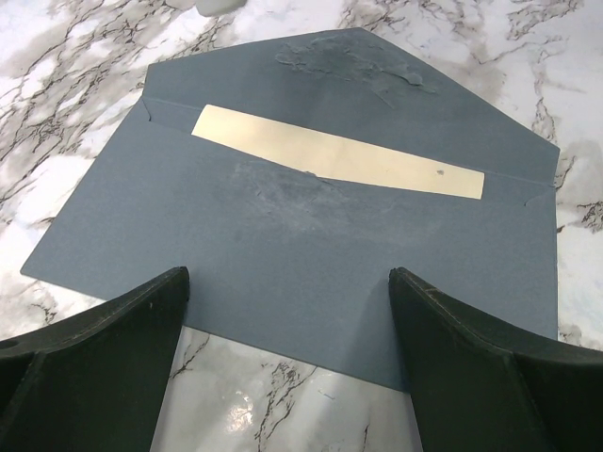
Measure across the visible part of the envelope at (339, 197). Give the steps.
Actual span ≈ 22.0 cm
Edges: (118, 128), (555, 266)
Span in the image = √((555 − 118)² + (266 − 128)²) = 458 px
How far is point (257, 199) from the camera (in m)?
0.169
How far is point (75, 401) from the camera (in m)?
0.075
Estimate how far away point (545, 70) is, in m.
0.214
